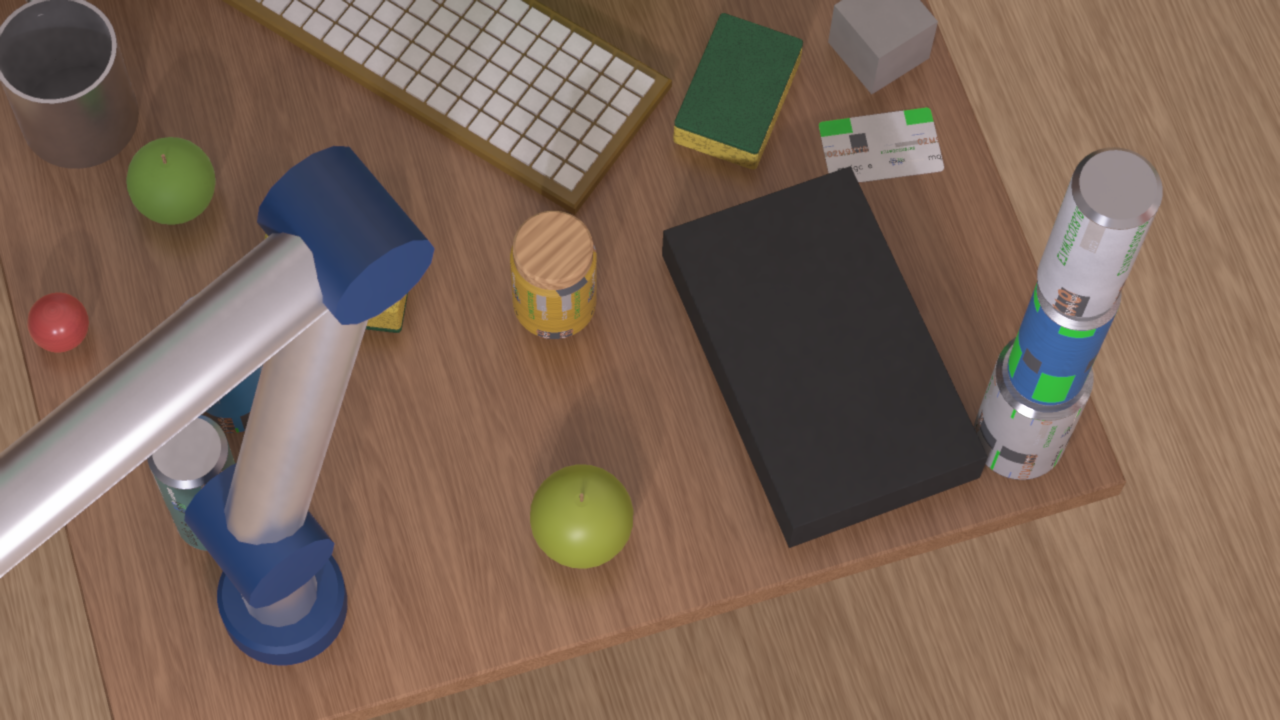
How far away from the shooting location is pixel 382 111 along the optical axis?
6.459 feet

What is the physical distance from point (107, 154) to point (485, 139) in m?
0.279

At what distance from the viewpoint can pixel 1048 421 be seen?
1.755 m

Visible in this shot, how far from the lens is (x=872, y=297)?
6.131ft

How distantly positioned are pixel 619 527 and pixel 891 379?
0.730 ft

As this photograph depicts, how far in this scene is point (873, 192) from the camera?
1.950m

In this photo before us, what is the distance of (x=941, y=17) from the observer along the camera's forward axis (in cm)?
306.0

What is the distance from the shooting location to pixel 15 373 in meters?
2.865

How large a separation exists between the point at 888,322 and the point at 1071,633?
3.289ft

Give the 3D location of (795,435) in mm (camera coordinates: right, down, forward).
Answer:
(108, 52, 1827)

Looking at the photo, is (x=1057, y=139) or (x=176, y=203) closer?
(x=176, y=203)

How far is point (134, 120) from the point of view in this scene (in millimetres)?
1951

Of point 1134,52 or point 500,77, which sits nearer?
point 500,77

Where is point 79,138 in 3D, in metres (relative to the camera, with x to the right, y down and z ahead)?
(-0.406, -0.161, 1.904)

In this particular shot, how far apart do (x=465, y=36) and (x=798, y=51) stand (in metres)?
0.250

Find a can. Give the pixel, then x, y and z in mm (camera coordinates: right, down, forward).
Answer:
(1099,231), at (266, -74, 1519)

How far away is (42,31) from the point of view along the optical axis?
1.918m

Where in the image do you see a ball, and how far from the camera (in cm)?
(58, 322), 185.3 cm

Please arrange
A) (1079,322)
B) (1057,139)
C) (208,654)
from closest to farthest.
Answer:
(1079,322)
(208,654)
(1057,139)
